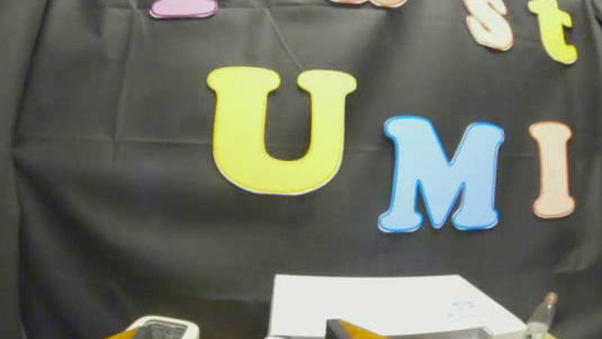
### In this picture, how far from the camera is the spot at (164,299)? Roughly is fine.
Roughly 755 mm

### If you stretched a string from the spot at (246,288) straight to the spot at (465,188), how long would it be? Roughly is fine.
Roughly 632 mm

### Please report the distance between the lens and the spot at (0,99). Roughly is fine.
Roughly 609 mm

### I'd like the distance from the camera to the spot at (465,188). Roughly is fine.
Roughly 905 mm

### Tell me how far into the scene the spot at (358,1) sits, measured from the camera. Roughly is fine.
Roughly 908 mm

